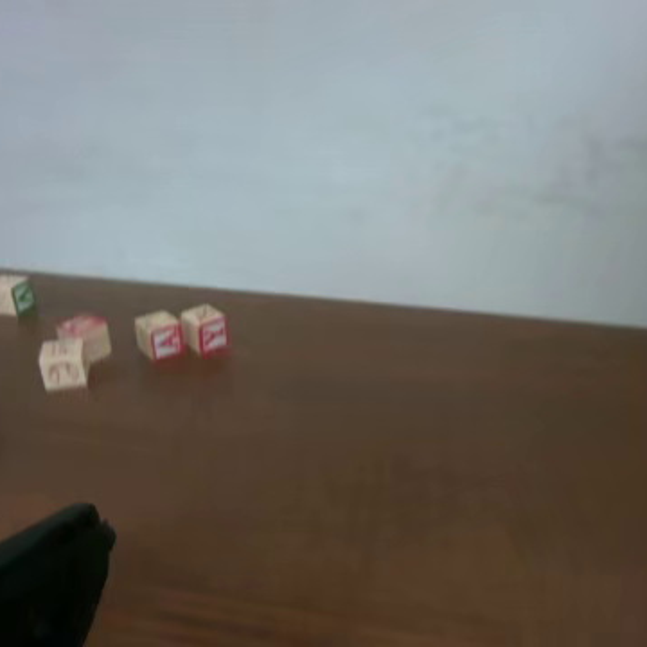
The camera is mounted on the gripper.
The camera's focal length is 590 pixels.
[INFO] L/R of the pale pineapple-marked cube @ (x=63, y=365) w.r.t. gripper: left
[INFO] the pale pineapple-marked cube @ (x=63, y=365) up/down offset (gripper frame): down by 0.152 meters
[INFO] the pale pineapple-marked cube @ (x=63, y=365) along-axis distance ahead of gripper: 0.331 meters
